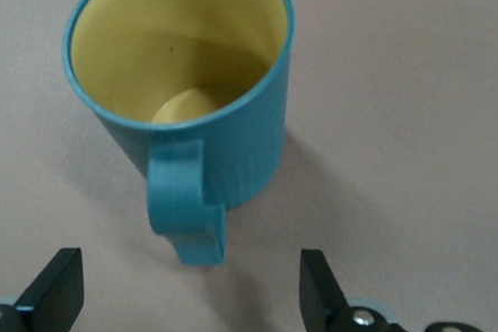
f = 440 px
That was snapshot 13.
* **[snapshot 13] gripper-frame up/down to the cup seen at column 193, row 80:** Up: 0.074 m.
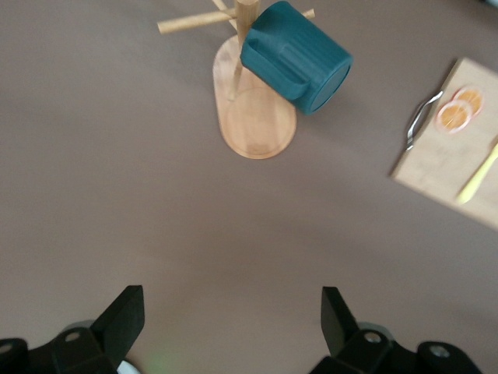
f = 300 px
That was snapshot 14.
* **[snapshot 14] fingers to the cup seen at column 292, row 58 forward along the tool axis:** 0.144 m.
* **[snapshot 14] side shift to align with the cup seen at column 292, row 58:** Right: 0.050 m.
